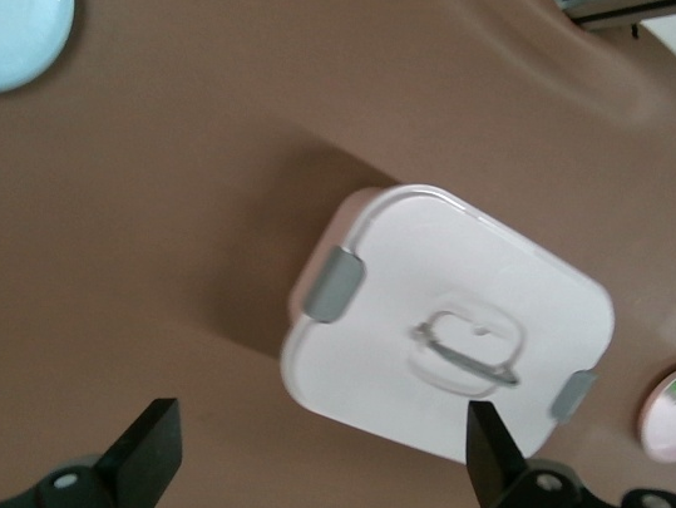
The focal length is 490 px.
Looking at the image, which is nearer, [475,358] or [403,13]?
[475,358]

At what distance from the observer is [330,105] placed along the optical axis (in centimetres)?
52.6

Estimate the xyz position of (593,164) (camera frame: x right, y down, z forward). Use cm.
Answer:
(34.0, -11.8, 62.9)

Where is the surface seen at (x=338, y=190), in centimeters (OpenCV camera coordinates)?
(0.0, -7.3, 55.6)

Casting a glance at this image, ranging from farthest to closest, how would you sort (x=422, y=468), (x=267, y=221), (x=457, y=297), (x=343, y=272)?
1. (x=422, y=468)
2. (x=267, y=221)
3. (x=457, y=297)
4. (x=343, y=272)

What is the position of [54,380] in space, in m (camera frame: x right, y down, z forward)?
(-0.310, 0.139, 0.542)

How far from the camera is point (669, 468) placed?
33.70 inches

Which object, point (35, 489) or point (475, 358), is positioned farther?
point (475, 358)

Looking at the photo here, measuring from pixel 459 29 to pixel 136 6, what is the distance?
337 mm

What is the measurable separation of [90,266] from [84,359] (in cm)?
10.8

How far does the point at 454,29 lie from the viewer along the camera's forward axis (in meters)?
0.534

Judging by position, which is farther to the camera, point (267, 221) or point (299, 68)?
point (267, 221)

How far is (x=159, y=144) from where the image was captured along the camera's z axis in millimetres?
497

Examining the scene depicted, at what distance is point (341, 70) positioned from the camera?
518mm

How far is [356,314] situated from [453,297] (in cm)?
9.5

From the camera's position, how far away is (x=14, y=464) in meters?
0.559

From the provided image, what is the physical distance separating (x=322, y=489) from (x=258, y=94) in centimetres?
52.4

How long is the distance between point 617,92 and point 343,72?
1.202 ft

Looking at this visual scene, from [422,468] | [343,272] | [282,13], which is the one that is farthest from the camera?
[422,468]

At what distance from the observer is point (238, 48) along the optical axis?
488 millimetres

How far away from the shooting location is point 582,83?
1.938 feet

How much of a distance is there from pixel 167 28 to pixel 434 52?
28.2cm

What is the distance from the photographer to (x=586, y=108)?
1.976ft
